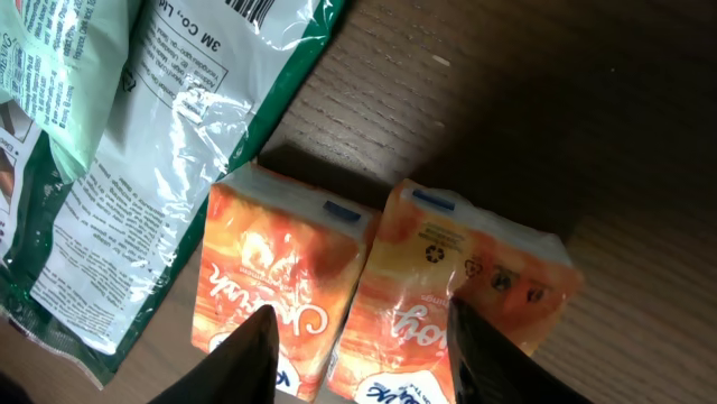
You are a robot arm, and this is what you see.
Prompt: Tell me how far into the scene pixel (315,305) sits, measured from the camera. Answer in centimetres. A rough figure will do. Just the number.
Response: 11

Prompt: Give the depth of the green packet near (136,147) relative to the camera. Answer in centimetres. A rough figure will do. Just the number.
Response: 13

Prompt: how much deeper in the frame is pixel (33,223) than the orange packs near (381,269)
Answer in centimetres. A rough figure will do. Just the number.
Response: 7

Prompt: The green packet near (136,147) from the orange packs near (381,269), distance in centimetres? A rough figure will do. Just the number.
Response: 10

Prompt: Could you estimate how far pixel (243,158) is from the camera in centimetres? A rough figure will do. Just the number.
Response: 13

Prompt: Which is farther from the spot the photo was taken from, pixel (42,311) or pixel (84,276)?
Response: pixel (42,311)

